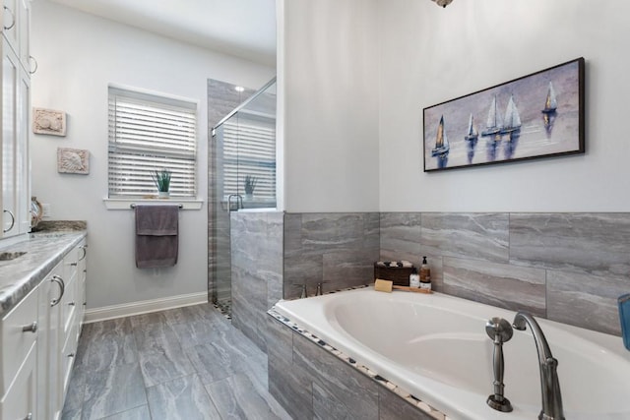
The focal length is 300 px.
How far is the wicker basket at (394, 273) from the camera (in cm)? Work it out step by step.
Endpoints: (373, 266), (415, 271)
True size: about 28.2 cm
Size in the image = sqrt((415 - 373)^2 + (271 - 266)^2) = 42 px
Distance from the camera = focal length * true size / size in the image = 300 * 28.2 / 42 = 201.4 cm
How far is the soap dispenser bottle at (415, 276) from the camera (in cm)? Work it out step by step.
Endpoints: (414, 267), (414, 287)
True size: about 13.1 cm
Size in the image = 287 - 267 = 20 px
Distance from the camera = focal length * true size / size in the image = 300 * 13.1 / 20 = 196.5 cm
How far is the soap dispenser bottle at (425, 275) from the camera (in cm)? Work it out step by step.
Endpoints: (424, 256), (426, 289)
True size: about 21.5 cm
Size in the image = sqrt((426 - 424)^2 + (289 - 256)^2) = 33 px
Distance from the camera = focal length * true size / size in the image = 300 * 21.5 / 33 = 195.5 cm
